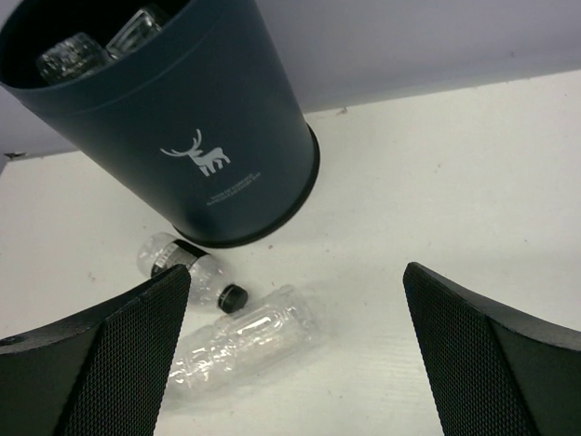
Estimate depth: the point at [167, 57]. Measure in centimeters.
It's roughly 25.2 centimeters from the lens.
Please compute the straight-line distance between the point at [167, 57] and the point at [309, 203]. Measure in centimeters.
Somewhere around 24.6 centimeters.
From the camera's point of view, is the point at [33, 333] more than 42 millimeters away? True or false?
True.
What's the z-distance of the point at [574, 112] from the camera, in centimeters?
40.0 centimeters, roughly.
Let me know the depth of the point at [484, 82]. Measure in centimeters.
46.0 centimeters, roughly.
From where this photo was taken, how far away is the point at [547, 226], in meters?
The point at [547, 226] sits about 0.353 meters away.
